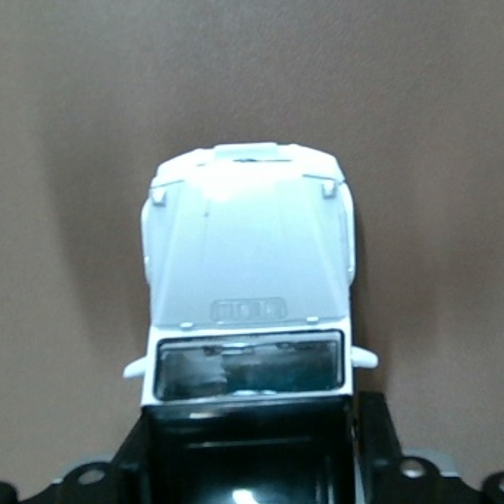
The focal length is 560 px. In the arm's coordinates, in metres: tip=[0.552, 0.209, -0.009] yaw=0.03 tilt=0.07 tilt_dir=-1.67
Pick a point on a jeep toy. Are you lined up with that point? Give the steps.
Jeep toy: at (247, 257)
Going straight down, the gripper lands at: (270, 422)
Offset right in the image: about -0.002 m
Offset up in the image: about 0.057 m
Image right, in the arm's axes = (cos(yaw), sin(yaw)) = (cos(0.03), sin(0.03)) = (1.000, 0.030)
Image up, in the arm's axes = (-sin(yaw), cos(yaw)) = (-0.030, 1.000)
Move = offset right * image right + offset up * image up = -0.002 * (1.000, 0.030) + 0.057 * (-0.030, 1.000) = (-0.004, 0.057) m
Goal = tip + move = (0.552, 0.209) + (-0.004, 0.057) = (0.548, 0.266) m
Distance to move = sqrt((-0.004)^2 + 0.057^2) = 0.057 m
Lined up (within 0.02 m)? 0.057 >= 0.02, so no
